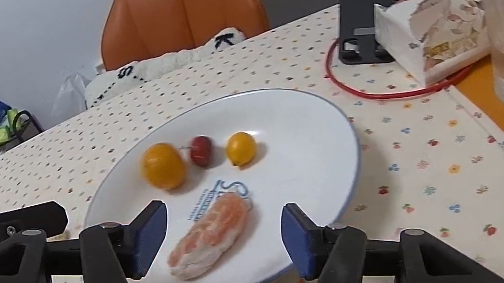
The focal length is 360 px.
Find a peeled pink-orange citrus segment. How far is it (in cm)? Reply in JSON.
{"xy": [209, 243], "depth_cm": 21.4}
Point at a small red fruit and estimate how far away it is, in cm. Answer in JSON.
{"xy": [200, 151], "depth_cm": 30.2}
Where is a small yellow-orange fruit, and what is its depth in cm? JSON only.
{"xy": [240, 148], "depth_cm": 28.5}
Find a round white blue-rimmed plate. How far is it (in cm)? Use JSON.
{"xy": [312, 118], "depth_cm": 26.9}
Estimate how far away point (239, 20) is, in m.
0.738
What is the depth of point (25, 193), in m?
0.433
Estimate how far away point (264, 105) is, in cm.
30.8
